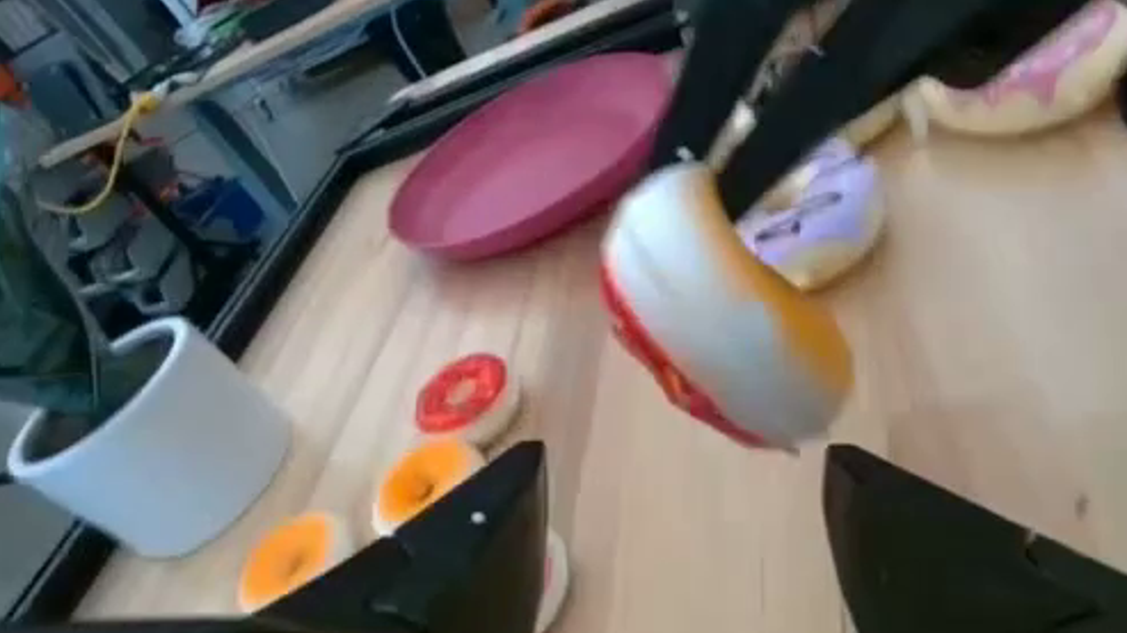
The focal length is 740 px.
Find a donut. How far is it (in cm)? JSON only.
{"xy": [300, 551], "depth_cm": 28.5}
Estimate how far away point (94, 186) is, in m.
2.378
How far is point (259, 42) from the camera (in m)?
1.940
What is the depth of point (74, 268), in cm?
260.6
